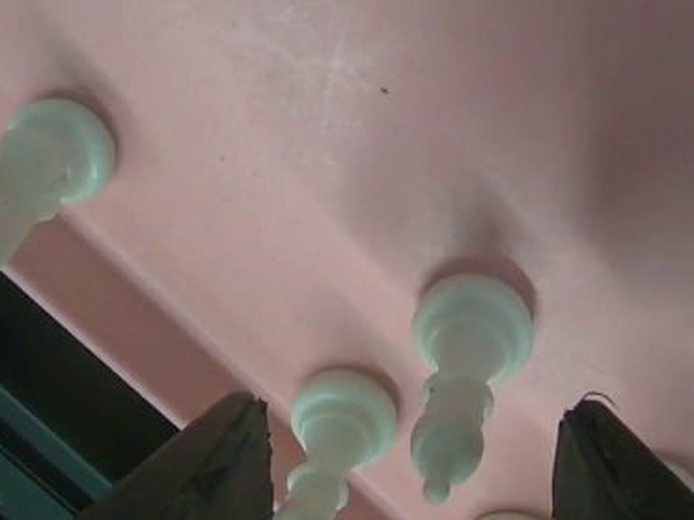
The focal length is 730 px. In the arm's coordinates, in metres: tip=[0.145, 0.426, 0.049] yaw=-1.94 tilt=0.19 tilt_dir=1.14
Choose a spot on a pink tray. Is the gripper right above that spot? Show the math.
Pink tray: at (627, 15)
Going straight down, the gripper lands at: (428, 404)
Offset right in the image ≈ 0.022 m
Offset up in the image ≈ 0.049 m
Image right, in the arm's axes = (cos(yaw), sin(yaw)) = (cos(-1.94), sin(-1.94)) = (-0.361, -0.933)
Image up, in the arm's axes = (-sin(yaw), cos(yaw)) = (0.933, -0.361)
Move = offset right × image right + offset up × image up = 0.022 × (-0.361, -0.933) + 0.049 × (0.933, -0.361) = (0.038, -0.038) m
New position = tip + move = (0.145, 0.426) + (0.038, -0.038) = (0.183, 0.388) m
Length of the move = √(0.038² + (-0.038)²) = 0.054 m
Lined up (within 0.02 m)? 0.054 ≥ 0.02, so no
